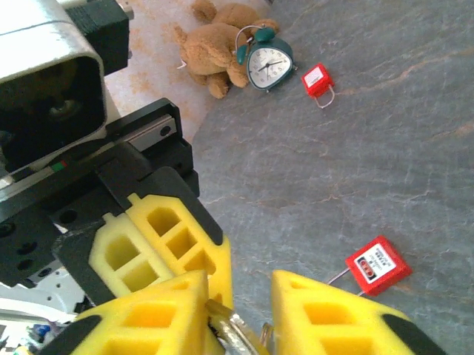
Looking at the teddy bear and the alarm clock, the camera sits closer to the alarm clock.
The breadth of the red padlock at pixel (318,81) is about 3.9 cm.
